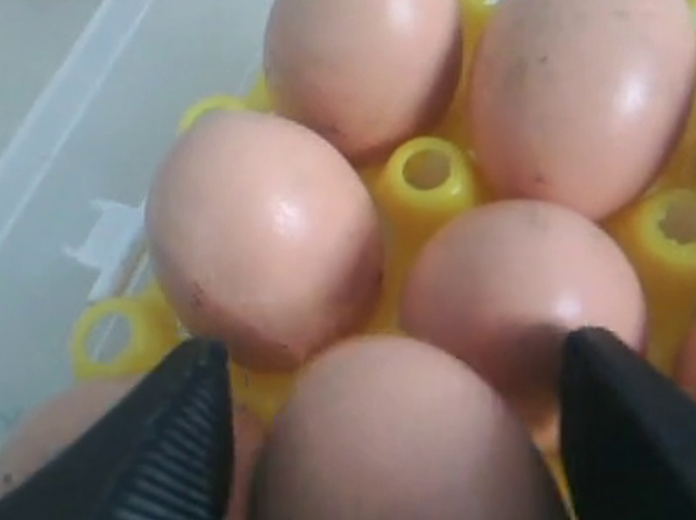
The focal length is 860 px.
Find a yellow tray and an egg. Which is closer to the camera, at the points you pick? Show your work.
Yellow tray: pixel (679, 238), depth ~ 15.5 cm
Egg: pixel (407, 496), depth ~ 9.4 cm
Depths: 9.4 < 15.5
Closer to the camera: egg
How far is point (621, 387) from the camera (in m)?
0.10
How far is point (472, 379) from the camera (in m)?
0.11
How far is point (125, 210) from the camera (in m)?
0.23
